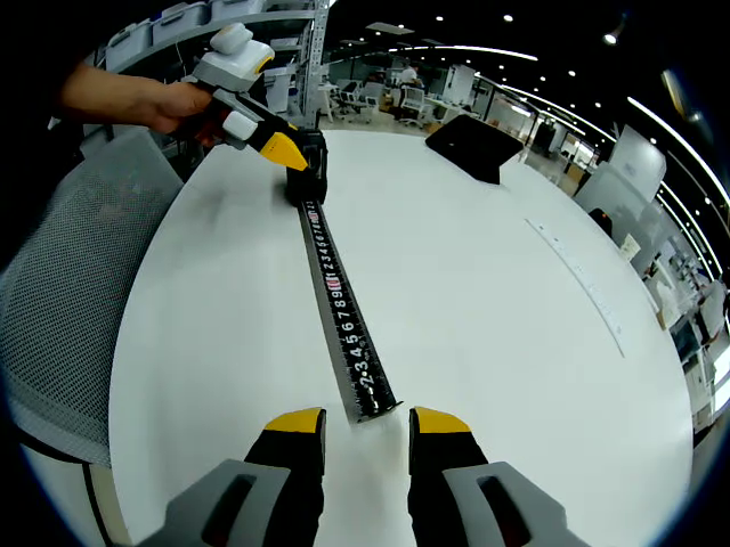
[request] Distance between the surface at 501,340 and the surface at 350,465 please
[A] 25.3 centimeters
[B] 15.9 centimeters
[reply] B
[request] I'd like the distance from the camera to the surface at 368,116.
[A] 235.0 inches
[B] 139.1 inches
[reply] B
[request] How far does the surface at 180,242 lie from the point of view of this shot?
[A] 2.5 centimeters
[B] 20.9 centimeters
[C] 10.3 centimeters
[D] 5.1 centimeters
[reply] B
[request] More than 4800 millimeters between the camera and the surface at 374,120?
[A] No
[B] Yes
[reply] A
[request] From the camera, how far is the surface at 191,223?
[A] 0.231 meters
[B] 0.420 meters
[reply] A
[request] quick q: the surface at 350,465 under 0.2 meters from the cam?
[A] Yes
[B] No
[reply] A
